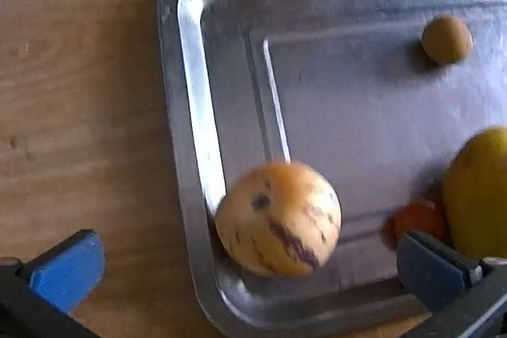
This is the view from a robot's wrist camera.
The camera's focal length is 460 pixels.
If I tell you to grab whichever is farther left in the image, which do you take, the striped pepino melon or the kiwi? the striped pepino melon
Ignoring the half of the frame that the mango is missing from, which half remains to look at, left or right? right
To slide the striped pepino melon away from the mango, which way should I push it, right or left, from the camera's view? left
